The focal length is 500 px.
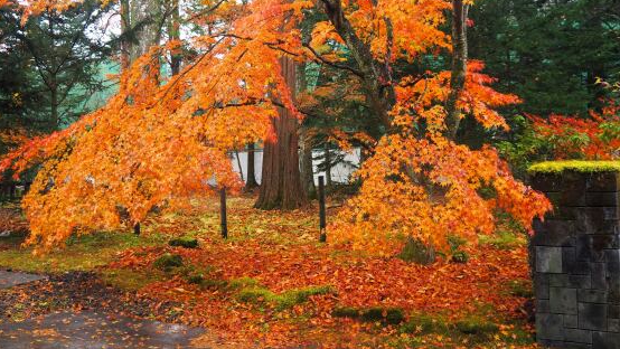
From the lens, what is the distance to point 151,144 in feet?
21.7

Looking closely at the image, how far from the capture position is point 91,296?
784cm

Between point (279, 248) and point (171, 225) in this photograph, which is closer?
point (279, 248)

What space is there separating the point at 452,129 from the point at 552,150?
4.76 feet

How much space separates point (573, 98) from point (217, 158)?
11051 mm

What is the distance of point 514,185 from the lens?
5.80m

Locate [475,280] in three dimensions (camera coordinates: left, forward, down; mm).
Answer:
(-2595, 7893, 1664)

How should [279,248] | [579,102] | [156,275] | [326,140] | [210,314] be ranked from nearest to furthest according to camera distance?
[210,314] → [156,275] → [279,248] → [579,102] → [326,140]

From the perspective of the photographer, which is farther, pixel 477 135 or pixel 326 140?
pixel 326 140

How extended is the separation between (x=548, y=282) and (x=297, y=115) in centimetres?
981

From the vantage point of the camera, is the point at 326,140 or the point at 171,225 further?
the point at 326,140

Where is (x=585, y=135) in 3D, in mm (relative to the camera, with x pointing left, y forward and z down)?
(-3697, 6771, -517)

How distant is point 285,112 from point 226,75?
8.63m

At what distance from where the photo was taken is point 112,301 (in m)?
7.68

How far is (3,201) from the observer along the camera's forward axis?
42.1 feet

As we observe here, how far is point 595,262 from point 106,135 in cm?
653

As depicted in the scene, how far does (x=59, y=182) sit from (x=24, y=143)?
17.3 feet

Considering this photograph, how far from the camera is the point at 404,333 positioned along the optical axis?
6254 mm

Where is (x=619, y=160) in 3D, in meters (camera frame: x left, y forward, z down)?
(-3.90, 6.38, -0.18)

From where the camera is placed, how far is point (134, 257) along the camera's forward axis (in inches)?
395

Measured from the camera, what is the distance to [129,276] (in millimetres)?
8843

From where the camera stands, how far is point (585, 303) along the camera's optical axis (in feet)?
18.1

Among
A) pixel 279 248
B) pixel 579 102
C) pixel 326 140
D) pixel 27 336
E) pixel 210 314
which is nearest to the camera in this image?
pixel 27 336
